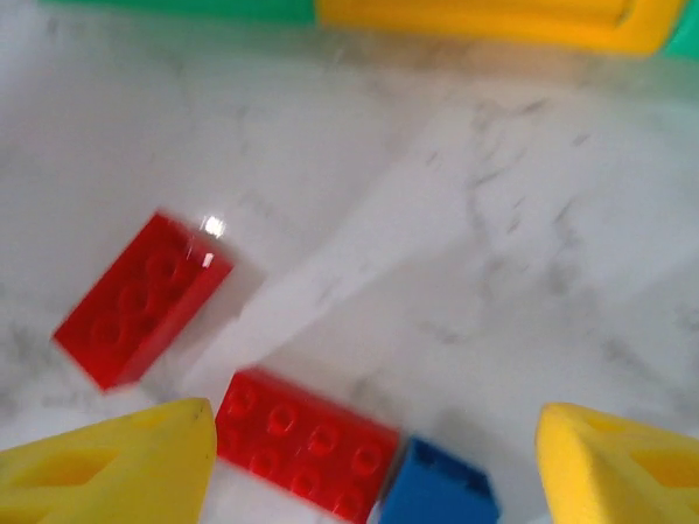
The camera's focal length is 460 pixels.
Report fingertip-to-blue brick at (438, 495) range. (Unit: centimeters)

7 cm

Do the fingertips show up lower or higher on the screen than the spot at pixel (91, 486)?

Higher

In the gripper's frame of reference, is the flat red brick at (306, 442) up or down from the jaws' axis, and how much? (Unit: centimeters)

5 cm down

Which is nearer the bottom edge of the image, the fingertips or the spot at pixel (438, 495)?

The spot at pixel (438, 495)

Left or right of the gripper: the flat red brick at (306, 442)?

Left

